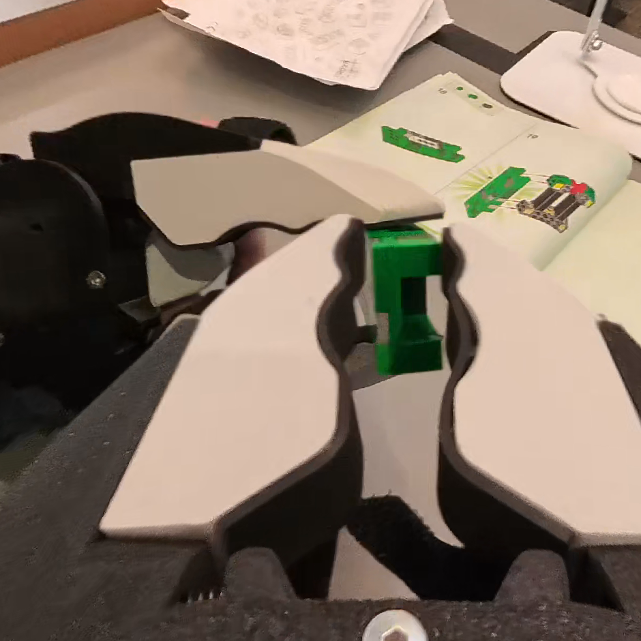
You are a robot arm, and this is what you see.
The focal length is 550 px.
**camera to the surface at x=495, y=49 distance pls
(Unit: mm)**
About 495 mm

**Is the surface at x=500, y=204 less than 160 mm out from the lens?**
No

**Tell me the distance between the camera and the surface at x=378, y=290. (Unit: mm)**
About 131 mm

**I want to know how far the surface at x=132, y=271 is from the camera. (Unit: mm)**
About 187 mm

